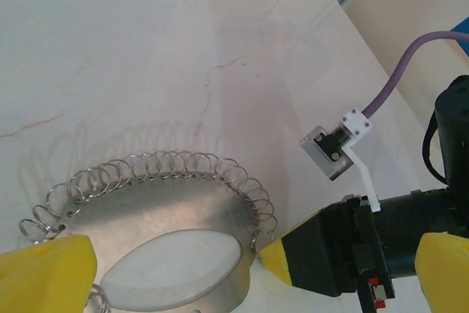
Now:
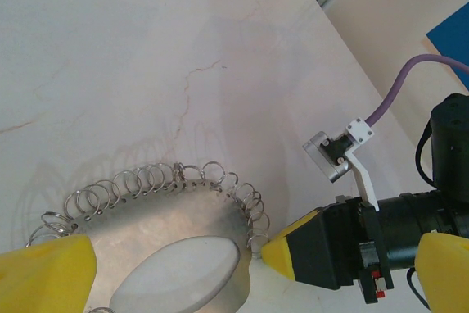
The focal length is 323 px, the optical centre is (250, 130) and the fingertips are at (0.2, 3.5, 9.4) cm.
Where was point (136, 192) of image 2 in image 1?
[142, 176]
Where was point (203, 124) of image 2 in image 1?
[221, 120]
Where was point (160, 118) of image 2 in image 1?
[179, 113]
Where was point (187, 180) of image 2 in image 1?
[196, 171]
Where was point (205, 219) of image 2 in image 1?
[209, 212]
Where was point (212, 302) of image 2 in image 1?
[206, 298]
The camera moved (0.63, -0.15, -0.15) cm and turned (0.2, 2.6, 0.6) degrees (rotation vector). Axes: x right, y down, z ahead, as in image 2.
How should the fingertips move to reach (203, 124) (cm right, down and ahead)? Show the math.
Same point in image 1: (221, 120)
Lens distortion: small
With the camera's turn undone = (221, 120) rotated by (-0.2, -2.6, -0.6) degrees = (206, 121)
Parallax in x = 206 − 203 = 3 px, too small to triangulate
Depth ≈ 34.2 cm
Right of the camera = (x − centre x) × depth ÷ focal length = (203 − 250) × 34.2 ÷ 323 = -5.0 cm
Down from the camera = (y − centre y) × depth ÷ focal length = (124 − 130) × 34.2 ÷ 323 = -0.6 cm
From the fingertips = (right, down, depth) − fingertips = (-5.0, -0.6, 34.2) − (0.2, 3.5, 9.4) = (-5.2, -4.1, 24.8) cm
If I closed now, would that point be between the fingertips? no
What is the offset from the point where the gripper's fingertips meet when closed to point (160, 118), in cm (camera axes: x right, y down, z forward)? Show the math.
Same point in image 1: (179, 113)
Lens distortion: small
With the camera's turn undone = (179, 113) rotated by (-0.2, -2.6, -0.6) degrees = (163, 115)
Parallax in x = 163 − 160 = 3 px, too small to triangulate
Depth ≈ 31.2 cm
Right of the camera = (x − centre x) × depth ÷ focal length = (160 − 250) × 31.2 ÷ 323 = -8.7 cm
Down from the camera = (y − centre y) × depth ÷ focal length = (118 − 130) × 31.2 ÷ 323 = -1.2 cm
From the fingertips = (right, down, depth) − fingertips = (-8.7, -1.2, 31.2) − (0.2, 3.5, 9.4) = (-8.9, -4.7, 21.8) cm
If I closed now, would that point be between the fingertips? no
